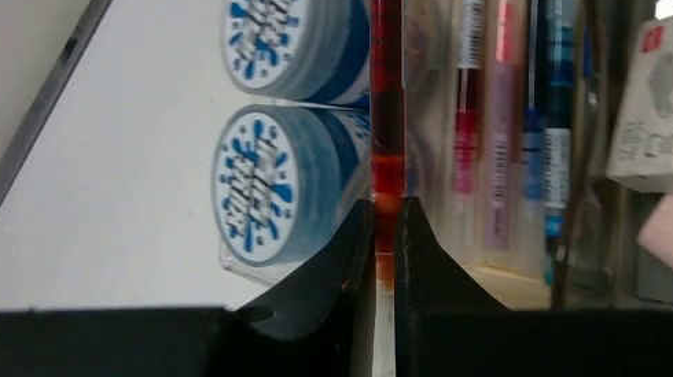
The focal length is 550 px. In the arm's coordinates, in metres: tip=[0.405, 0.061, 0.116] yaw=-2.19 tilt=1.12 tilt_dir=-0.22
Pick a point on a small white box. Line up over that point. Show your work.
Small white box: pixel (669, 95)
Where the gripper would land: (536, 203)
Offset right in the image ≈ 0.060 m
Offset up in the image ≈ 0.032 m
Image right, in the arm's axes = (cos(yaw), sin(yaw)) = (cos(-2.19), sin(-2.19)) = (-0.580, -0.814)
Image up, in the arm's axes = (-sin(yaw), cos(yaw)) = (0.814, -0.580)
Move = offset right · image right + offset up · image up = 0.060 · (-0.580, -0.814) + 0.032 · (0.814, -0.580) = (-0.009, -0.067) m
New position = tip + move = (0.405, 0.061) + (-0.009, -0.067) = (0.396, -0.006) m
Distance to move = √((-0.009)² + (-0.067)²) = 0.068 m
Lined up before moving (within 0.02 m)? 0.068 ≥ 0.02, so no
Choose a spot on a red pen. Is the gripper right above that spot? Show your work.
Red pen: pixel (386, 12)
Where the gripper would land: (536, 203)
Offset right in the image ≈ 0.021 m (measured parallel to the ground, though from here the point appears left of the landing spot)
Offset up in the image ≈ 0.045 m
Image right, in the arm's axes = (cos(yaw), sin(yaw)) = (cos(-2.19), sin(-2.19)) = (-0.580, -0.814)
Image up, in the arm's axes = (-sin(yaw), cos(yaw)) = (0.814, -0.580)
Move = offset right · image right + offset up · image up = 0.021 · (-0.580, -0.814) + 0.045 · (0.814, -0.580) = (0.024, -0.043) m
New position = tip + move = (0.405, 0.061) + (0.024, -0.043) = (0.429, 0.018) m
Distance to move = √(0.024² + (-0.043)²) = 0.049 m
Lined up (within 0.02 m)? 0.049 ≥ 0.02, so no
